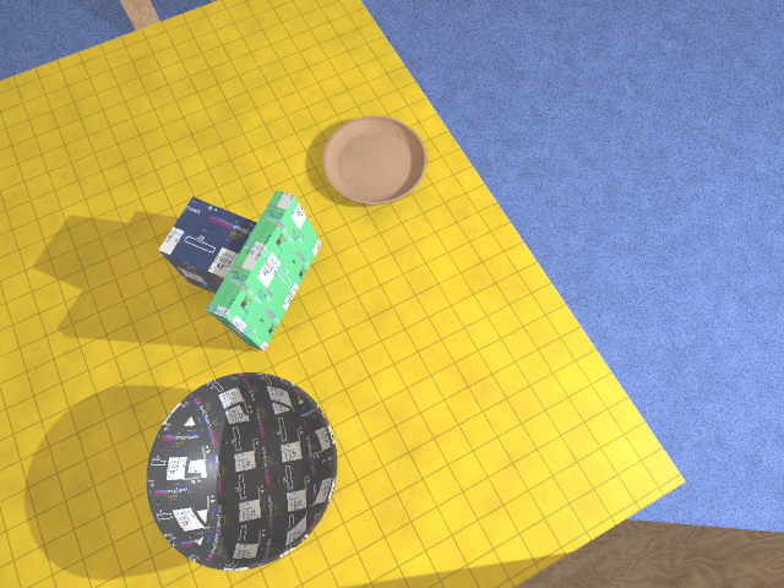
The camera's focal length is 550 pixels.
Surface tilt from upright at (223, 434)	51 degrees
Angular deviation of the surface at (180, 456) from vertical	32 degrees
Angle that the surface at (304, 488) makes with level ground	39 degrees
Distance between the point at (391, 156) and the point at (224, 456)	43.5 centimeters
